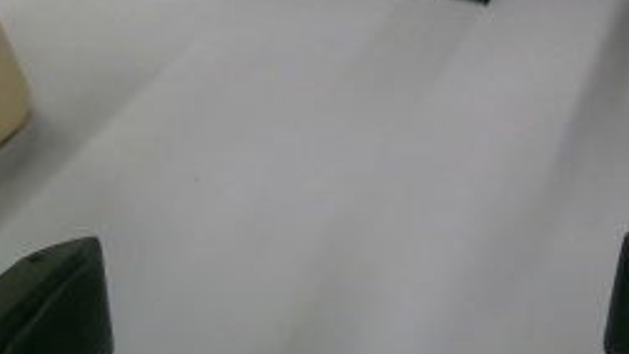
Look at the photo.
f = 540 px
Query: Between the spot at (131, 332) and the spot at (555, 63), which is nearer the lens?
Result: the spot at (131, 332)
Query: Which is nearer to us in this shot, the spot at (43, 260) or the spot at (36, 61)?
Result: the spot at (43, 260)
Query: Judge whether the spot at (475, 312) lies more than 0.08 m away from the camera. Write 1 for yes and 0 for no.
Result: 1
Query: whats closer to the camera the spot at (128, 253) or the spot at (330, 103)
Result: the spot at (128, 253)
Query: I want to know how far the spot at (43, 260) is from the spot at (475, 312). Give it in m.
Result: 0.145 m
